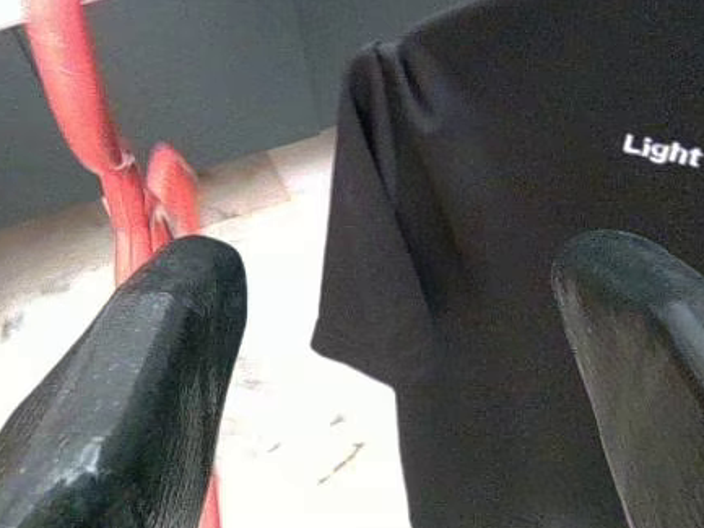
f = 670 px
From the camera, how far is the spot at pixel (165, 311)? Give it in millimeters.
Roughly 72 millimeters.
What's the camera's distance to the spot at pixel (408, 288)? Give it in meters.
Roughly 0.368 meters.
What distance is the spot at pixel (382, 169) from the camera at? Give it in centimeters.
Roughly 33.0 centimeters.
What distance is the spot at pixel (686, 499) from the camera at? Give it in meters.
Roughly 0.069 meters.
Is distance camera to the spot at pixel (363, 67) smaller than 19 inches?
Yes.
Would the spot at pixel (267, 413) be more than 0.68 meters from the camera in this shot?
Yes.
